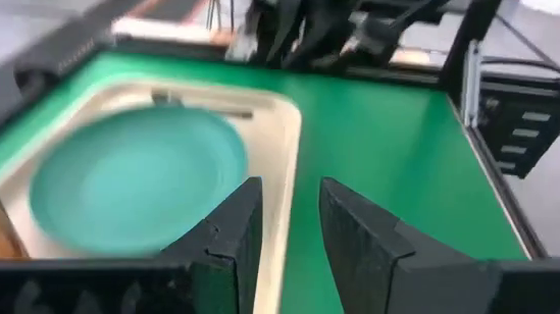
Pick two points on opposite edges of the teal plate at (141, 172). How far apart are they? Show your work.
Real size ≈ 25.5 cm
Edges: (52, 238), (220, 118)
Size in pixels = √((220 − 52)² + (238 − 118)²) = 206 px
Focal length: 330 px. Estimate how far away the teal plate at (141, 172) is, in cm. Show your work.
Distance = focal length × real size / size in pixels = 330 × 25.5 / 206 = 40.8 cm
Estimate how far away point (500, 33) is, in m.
3.15
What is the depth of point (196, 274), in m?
0.04
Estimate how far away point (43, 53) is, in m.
2.50
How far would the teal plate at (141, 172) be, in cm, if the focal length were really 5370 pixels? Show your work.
Distance = focal length × real size / size in pixels = 5370 × 25.5 / 206 = 664.7 cm
